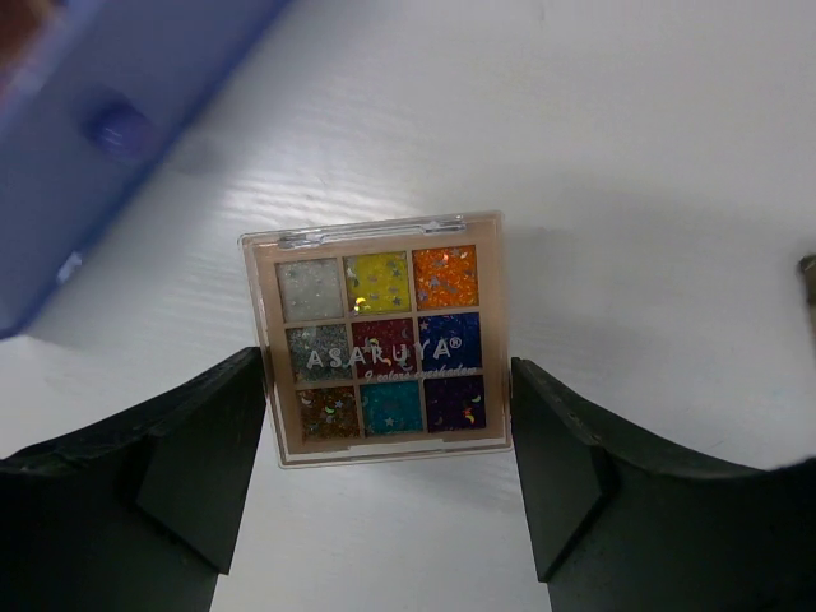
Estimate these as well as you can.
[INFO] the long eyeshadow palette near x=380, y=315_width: 68 mm
